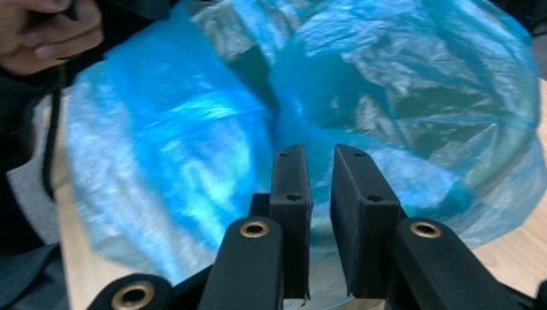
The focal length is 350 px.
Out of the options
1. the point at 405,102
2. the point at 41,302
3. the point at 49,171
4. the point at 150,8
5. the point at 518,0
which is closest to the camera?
the point at 405,102

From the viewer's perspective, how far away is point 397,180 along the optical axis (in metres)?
0.131

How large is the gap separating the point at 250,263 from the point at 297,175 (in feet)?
0.105

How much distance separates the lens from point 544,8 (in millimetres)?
1387

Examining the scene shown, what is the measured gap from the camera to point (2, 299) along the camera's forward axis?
37.5cm

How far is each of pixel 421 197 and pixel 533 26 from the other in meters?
1.790

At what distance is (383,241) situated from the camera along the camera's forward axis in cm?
7.5

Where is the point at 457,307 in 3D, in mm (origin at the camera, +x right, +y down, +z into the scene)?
(27, 22, 50)

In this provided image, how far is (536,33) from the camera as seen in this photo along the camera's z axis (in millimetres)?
1480

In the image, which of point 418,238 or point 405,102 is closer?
point 418,238

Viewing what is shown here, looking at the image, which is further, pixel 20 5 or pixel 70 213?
pixel 70 213

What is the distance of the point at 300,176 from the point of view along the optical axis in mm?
86

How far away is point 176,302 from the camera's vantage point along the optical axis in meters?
0.059

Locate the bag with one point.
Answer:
(394, 71)

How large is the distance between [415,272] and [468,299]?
10 millimetres

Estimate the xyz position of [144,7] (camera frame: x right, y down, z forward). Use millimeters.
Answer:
(-69, -79, 190)

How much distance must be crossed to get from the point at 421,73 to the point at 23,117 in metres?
0.345

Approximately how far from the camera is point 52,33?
0.823ft
